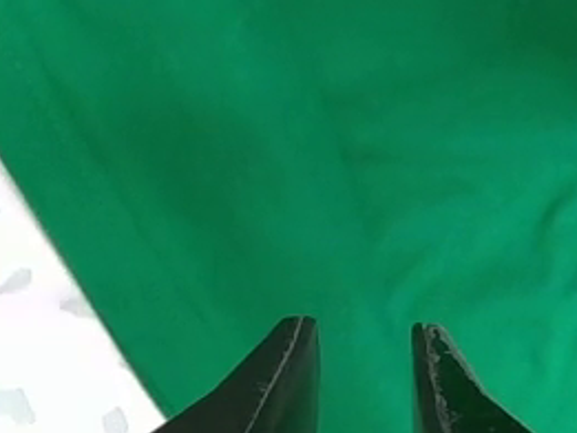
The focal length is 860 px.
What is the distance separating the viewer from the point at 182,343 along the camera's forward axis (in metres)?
0.23

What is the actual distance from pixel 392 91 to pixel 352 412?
0.10 metres

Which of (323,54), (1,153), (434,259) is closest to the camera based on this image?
(1,153)

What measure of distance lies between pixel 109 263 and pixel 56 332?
21 millimetres

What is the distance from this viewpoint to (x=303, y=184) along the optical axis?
235 millimetres

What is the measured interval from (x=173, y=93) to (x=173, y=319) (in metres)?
0.06

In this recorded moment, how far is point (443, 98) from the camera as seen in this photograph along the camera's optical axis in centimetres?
24.5

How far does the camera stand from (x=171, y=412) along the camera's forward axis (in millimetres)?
237

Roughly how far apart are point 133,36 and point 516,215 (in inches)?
5.00

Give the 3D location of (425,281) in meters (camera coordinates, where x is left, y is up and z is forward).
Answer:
(-0.042, -0.020, 0.258)

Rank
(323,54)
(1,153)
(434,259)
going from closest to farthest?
(1,153)
(323,54)
(434,259)

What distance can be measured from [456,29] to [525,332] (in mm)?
102

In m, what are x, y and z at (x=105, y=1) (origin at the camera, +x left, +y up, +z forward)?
(0.042, 0.051, 0.208)

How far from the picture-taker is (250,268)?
0.772ft

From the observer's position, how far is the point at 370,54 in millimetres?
234

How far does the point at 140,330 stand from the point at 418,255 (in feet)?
0.27

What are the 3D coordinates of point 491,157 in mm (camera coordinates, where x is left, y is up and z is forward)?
(-62, 18, 255)

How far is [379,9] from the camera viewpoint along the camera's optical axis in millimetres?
233

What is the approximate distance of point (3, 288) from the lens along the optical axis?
8.54 inches

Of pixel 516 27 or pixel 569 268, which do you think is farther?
pixel 569 268

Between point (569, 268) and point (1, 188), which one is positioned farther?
point (569, 268)

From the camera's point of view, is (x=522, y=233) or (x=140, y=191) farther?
(x=522, y=233)

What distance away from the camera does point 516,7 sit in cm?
24.7
